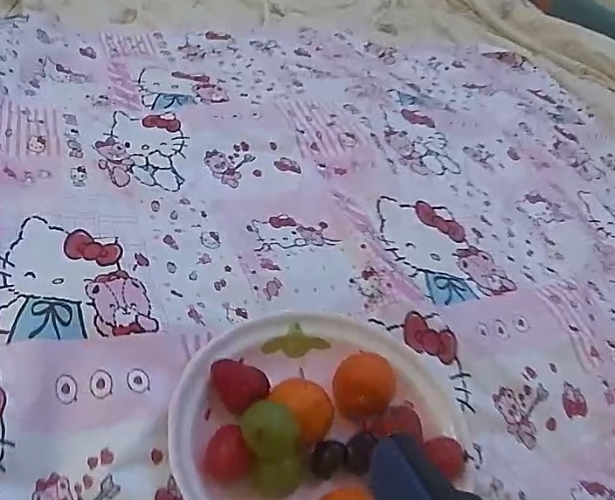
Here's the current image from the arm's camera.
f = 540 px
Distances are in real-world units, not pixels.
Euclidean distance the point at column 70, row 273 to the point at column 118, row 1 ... 75.6 cm
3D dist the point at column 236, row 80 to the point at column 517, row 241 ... 39.5 cm
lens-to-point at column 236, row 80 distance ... 67.2 cm
